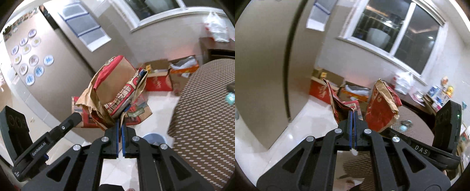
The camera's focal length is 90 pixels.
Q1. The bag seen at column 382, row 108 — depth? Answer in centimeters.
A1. Roughly 16.2 centimeters

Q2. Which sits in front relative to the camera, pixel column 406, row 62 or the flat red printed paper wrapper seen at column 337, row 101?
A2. The flat red printed paper wrapper seen at column 337, row 101

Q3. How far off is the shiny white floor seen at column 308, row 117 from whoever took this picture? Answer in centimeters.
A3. Roughly 100.1 centimeters

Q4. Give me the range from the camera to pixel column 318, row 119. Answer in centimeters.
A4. Roughly 105.0 centimeters

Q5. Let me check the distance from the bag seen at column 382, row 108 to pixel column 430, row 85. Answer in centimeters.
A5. Roughly 167.6 centimeters

